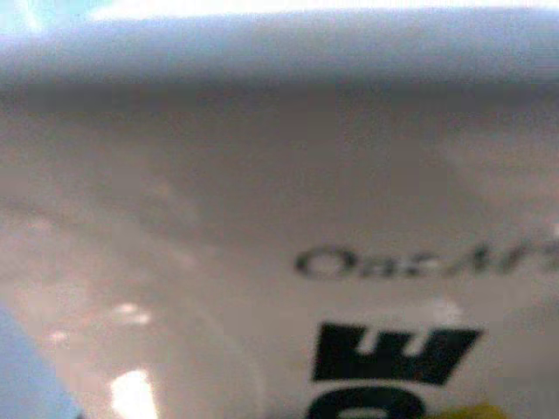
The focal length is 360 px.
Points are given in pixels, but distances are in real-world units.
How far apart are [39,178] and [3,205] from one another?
0.025 meters

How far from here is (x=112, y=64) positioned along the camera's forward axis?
0.363ft

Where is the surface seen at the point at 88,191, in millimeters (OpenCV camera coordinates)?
(-45, -4, 81)

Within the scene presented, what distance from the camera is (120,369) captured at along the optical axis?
80 mm

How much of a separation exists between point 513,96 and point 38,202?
136 mm

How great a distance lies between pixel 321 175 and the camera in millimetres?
78

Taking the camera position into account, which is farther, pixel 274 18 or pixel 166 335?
pixel 274 18

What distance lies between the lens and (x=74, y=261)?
80 mm

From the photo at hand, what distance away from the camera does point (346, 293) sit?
0.238 feet

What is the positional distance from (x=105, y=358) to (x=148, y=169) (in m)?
0.044

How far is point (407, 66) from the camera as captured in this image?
118 millimetres

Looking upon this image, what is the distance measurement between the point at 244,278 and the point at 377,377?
3.6 centimetres

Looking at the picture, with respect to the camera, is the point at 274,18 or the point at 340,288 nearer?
the point at 340,288

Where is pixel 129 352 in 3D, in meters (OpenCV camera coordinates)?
(-0.035, 0.032, 0.080)

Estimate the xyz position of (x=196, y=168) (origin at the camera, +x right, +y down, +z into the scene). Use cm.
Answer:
(-1.9, -0.9, 7.9)

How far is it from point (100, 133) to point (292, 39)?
0.256ft

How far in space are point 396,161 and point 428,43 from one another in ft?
0.254

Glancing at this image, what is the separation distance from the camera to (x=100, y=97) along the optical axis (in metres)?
0.096

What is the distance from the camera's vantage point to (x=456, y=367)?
0.249 ft

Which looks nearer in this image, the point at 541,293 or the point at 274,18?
the point at 541,293

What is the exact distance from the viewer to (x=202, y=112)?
0.091 m
